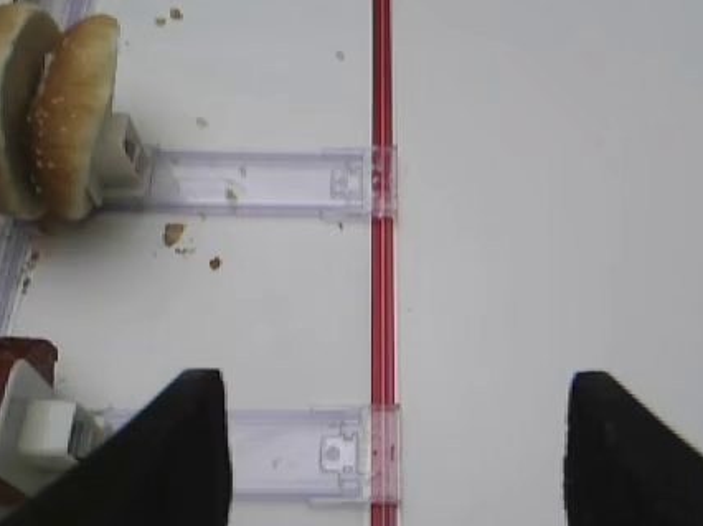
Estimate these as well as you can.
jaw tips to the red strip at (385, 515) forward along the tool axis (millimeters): 146
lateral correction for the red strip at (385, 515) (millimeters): left: 4
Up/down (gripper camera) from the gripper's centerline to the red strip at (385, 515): down
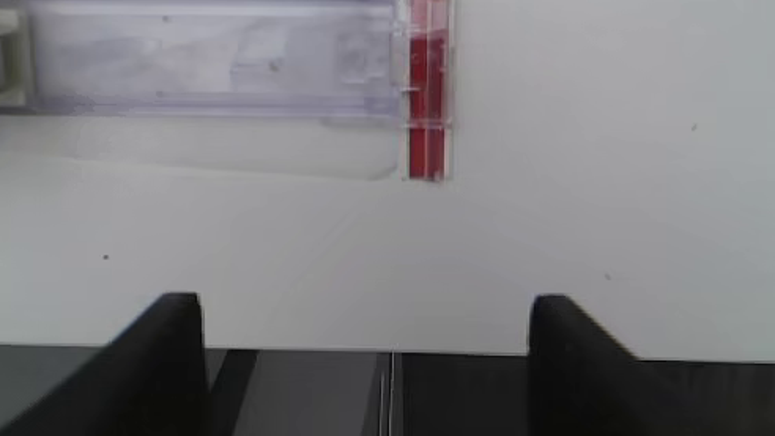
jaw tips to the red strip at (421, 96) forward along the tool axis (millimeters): 104
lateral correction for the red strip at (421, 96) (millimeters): right: 16
